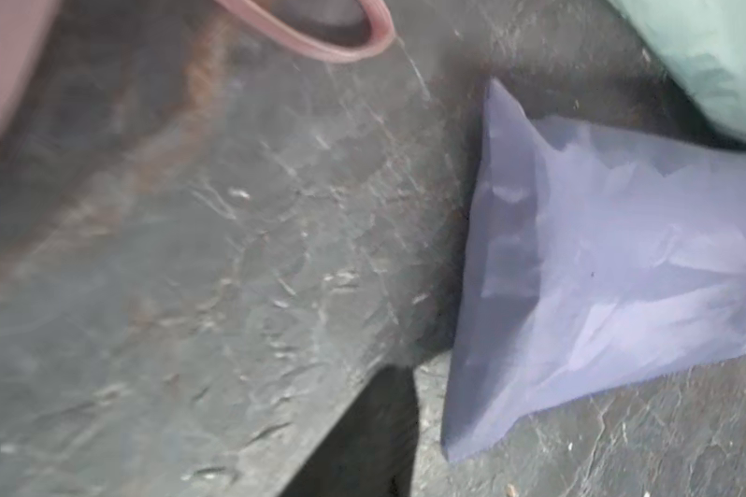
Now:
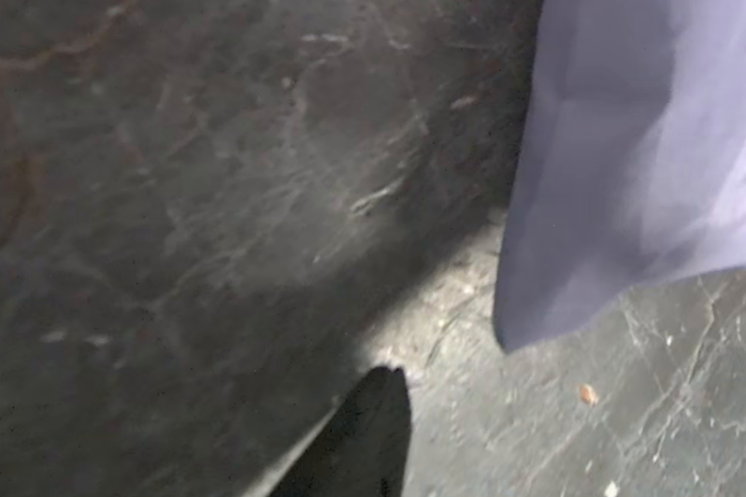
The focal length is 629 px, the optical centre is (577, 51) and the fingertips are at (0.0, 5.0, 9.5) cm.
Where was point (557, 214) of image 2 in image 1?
[476, 372]
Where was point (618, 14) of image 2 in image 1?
[509, 249]
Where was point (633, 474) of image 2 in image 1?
out of view
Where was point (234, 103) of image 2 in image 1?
[285, 323]
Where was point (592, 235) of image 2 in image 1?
[497, 385]
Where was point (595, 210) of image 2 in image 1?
[498, 369]
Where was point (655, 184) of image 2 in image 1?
[532, 351]
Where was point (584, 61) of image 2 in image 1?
[491, 276]
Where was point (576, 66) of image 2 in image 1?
[487, 279]
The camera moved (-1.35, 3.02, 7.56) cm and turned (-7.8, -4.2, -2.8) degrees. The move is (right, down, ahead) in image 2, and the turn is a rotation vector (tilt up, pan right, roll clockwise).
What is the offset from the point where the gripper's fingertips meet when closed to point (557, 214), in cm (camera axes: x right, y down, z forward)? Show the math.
Same point in image 1: (476, 372)
Lens distortion: small, but non-square pixels can throw off triangulation
Depth by eye: about 9.5 cm
Right of the camera: about -0.3 cm
Down from the camera: about 2.3 cm
Offset = (right, down, depth) - fingertips = (-0.3, 2.3, 9.5) - (0.0, 5.0, 9.5) = (-0.3, -2.7, 0.0) cm
Would the fingertips close on that exact spot? no
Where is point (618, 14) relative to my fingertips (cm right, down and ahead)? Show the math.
Same point in image 1: (509, 249)
Lens distortion: small, but non-square pixels can throw off triangulation
Depth by eye: about 9.6 cm
Right of the camera = (x - centre x) * depth / focal length = (618 - 577) * 9.6 / 629 = 0.6 cm
Down from the camera = (y - centre y) * depth / focal length = (14 - 51) * 9.6 / 629 = -0.6 cm
Offset = (right, down, depth) - fingertips = (0.6, -0.6, 9.6) - (0.0, 5.0, 9.5) = (0.6, -5.6, 0.1) cm
Would the fingertips close on that exact spot? no
